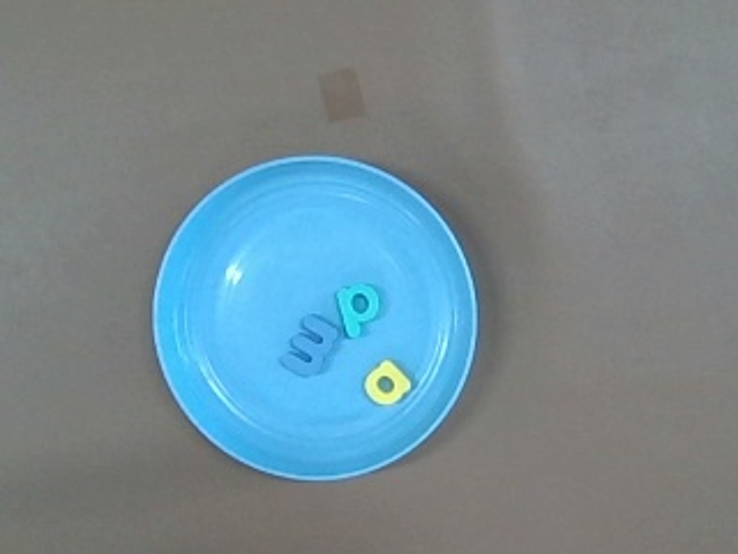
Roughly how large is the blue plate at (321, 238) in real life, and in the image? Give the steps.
Actual size ≈ 19.6 cm
Edges: (155, 318), (476, 318)
Apparent size = 476 - 155 = 321 px
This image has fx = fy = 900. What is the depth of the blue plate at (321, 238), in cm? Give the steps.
Distance = focal length · actual size / apparent size = 900 · 19.6 / 321 = 55.0 cm
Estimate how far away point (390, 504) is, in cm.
58.0
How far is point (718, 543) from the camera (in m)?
0.577
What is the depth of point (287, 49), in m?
0.551
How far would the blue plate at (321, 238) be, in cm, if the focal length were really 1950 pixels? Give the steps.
Distance = focal length · actual size / apparent size = 1950 · 19.6 / 321 = 119.1 cm
